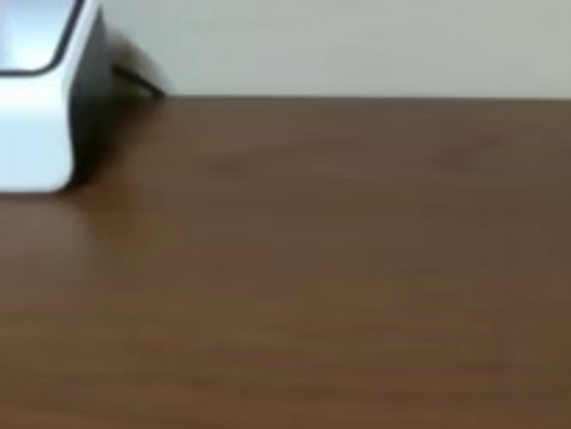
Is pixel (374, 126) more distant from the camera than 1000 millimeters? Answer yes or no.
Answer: no
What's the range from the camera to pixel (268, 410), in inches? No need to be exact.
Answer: 14 inches
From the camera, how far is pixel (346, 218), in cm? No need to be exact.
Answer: 48 centimeters
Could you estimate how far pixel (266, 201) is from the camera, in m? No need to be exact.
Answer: 0.50 meters
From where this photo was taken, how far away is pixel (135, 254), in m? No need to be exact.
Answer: 0.46 meters
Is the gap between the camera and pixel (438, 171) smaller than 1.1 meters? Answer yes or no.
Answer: yes
